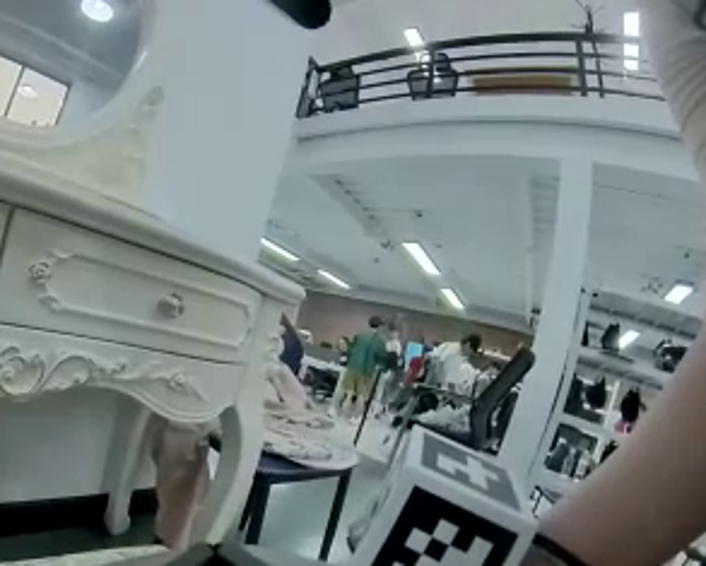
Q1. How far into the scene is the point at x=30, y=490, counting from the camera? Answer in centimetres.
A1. 52.6

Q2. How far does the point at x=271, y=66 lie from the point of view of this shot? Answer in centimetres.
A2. 112.9

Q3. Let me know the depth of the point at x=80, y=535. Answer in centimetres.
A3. 59.3

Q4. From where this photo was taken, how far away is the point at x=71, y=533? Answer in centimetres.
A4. 58.1

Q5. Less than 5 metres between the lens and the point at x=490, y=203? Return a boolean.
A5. True

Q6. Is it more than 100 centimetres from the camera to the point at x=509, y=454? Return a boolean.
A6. True

